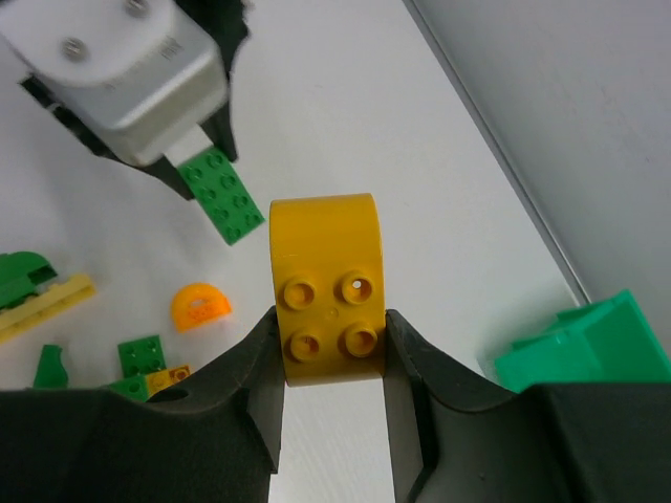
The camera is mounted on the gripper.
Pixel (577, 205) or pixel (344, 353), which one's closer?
pixel (344, 353)
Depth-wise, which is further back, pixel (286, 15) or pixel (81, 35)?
pixel (286, 15)
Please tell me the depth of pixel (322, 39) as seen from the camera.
54.0 cm
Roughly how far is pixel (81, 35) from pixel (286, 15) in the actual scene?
49.8 cm
